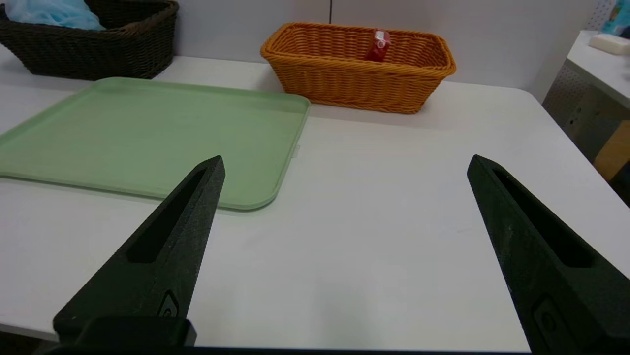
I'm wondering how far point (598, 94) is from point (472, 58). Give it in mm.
491 millimetres
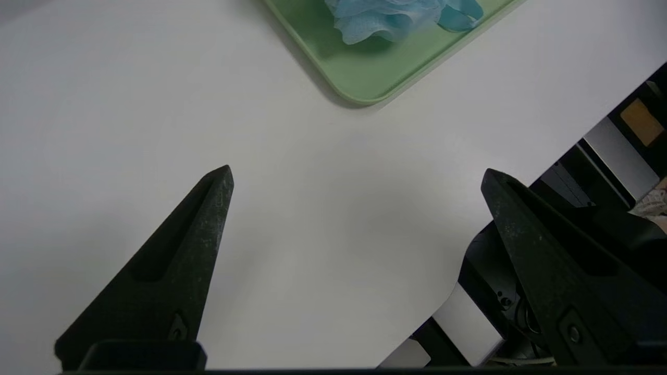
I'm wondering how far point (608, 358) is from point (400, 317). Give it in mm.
217 millimetres
